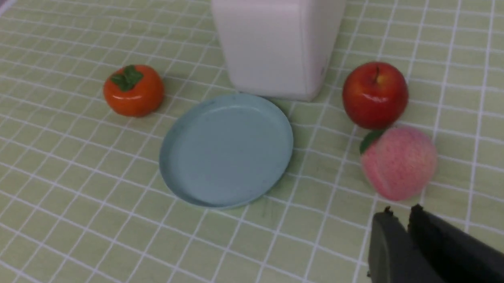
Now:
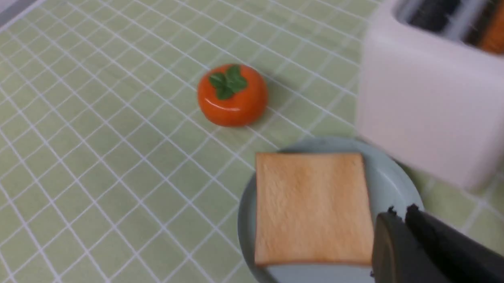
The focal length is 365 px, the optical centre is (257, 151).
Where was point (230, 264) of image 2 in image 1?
[165, 206]
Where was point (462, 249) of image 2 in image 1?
on the gripper
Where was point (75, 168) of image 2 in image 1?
[10, 188]
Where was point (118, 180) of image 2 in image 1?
[54, 185]
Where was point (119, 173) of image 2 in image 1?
[52, 179]
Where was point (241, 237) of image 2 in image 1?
[167, 182]
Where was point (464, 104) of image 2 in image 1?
[279, 31]
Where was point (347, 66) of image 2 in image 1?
[219, 52]
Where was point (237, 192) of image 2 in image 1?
[156, 158]
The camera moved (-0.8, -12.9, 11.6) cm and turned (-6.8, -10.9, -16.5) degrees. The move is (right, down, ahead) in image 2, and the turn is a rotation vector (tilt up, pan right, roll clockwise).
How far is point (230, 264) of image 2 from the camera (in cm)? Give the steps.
In image 1: (165, 206)
Lens distortion: small
Corrected for the turn = (165, 206) rotated by (6.8, 10.9, 16.5) degrees = (231, 144)
Disparity in y = 144 - 264 = -120 px
Pixels from centre = 144 - 151 = -7 px
Depth = (focal length * move down - pixels from centre * move ahead) / disparity = (365 * (-12.9) - (-7) * 11.6) / (-120) = (-4708.5 - (-81.2)) / (-120) = -4627.3 / (-120) = 38.6 cm
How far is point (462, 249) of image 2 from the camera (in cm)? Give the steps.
In image 1: it moves with the camera, so can't triangulate
Depth by eye: about 8.9 cm
